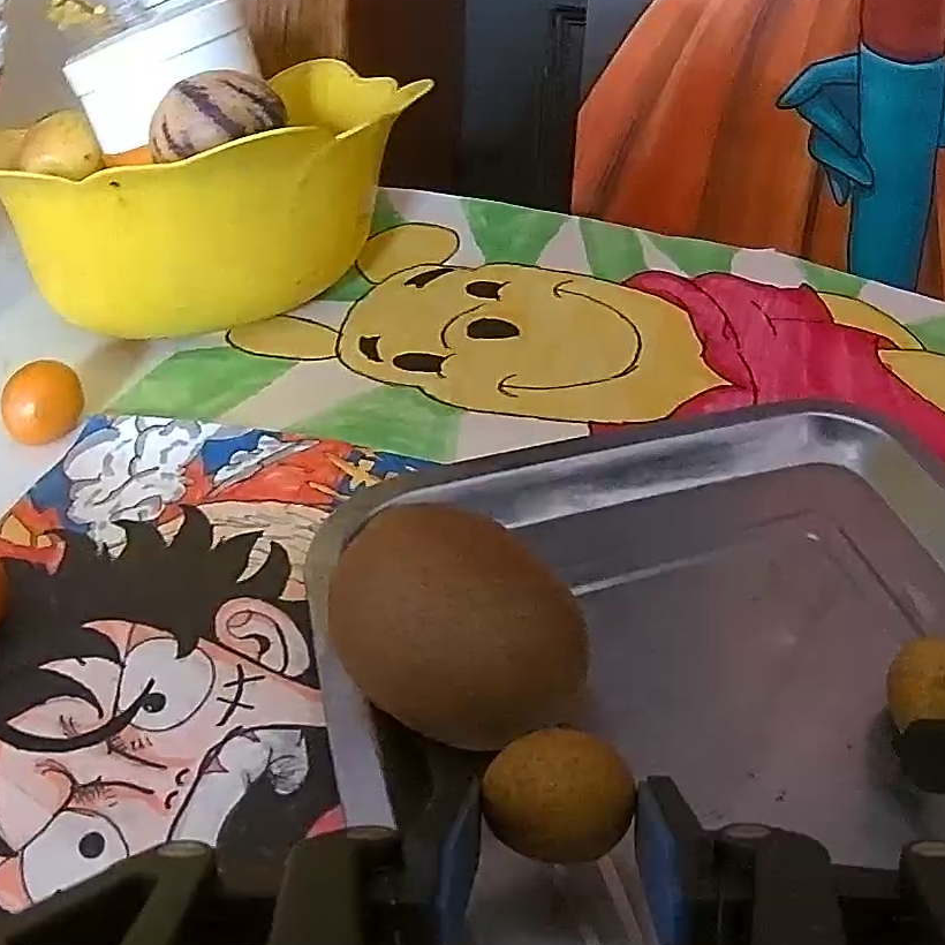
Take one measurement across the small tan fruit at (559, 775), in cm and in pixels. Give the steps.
Real size ≈ 2.5 cm
Edges: (559, 727), (559, 864)
Size in the image = 864 − 727 = 137 px
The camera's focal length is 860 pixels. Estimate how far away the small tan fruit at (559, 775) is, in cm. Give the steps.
Depth = focal length × real size ÷ size in the image = 860 × 2.5 ÷ 137 = 15.7 cm
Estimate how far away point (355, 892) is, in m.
0.087
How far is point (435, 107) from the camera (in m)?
0.574
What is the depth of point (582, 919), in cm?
17.3
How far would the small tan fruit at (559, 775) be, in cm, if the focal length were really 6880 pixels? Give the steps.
Depth = focal length × real size ÷ size in the image = 6880 × 2.5 ÷ 137 = 125.5 cm
